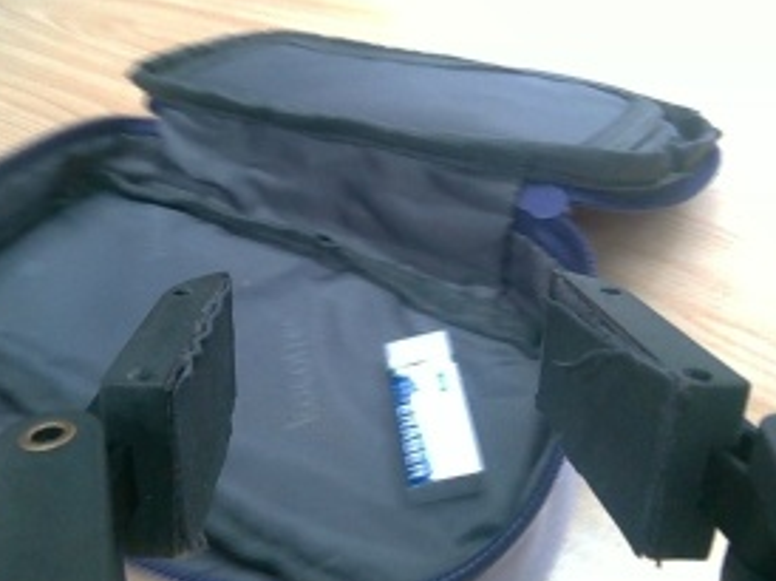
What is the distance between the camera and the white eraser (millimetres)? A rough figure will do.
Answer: 155 mm
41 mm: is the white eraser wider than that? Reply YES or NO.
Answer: NO
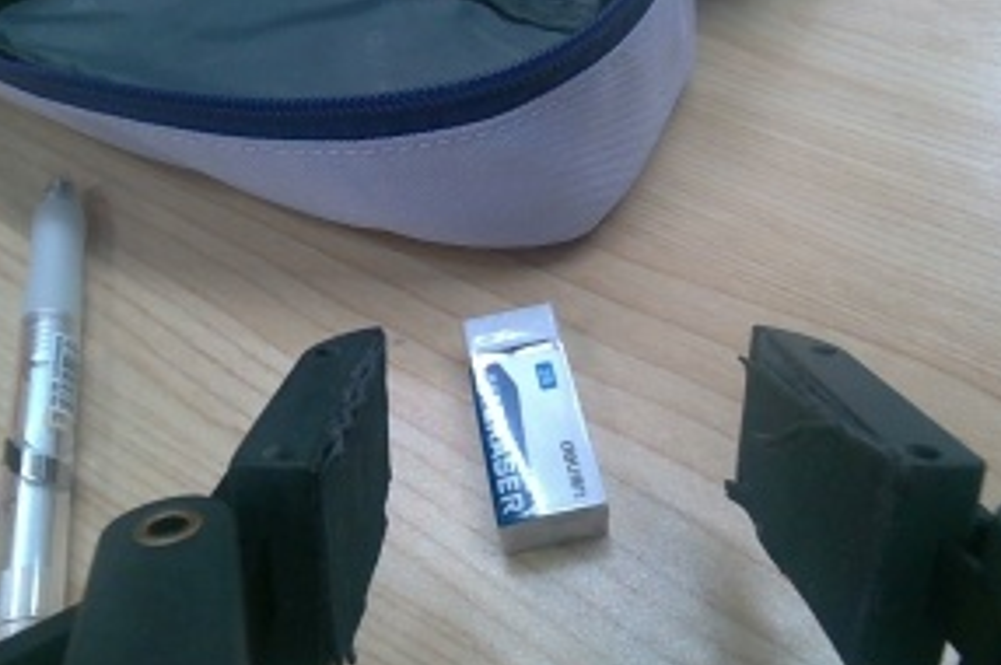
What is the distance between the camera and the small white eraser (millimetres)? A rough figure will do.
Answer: 128 mm
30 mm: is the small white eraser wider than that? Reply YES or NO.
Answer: NO
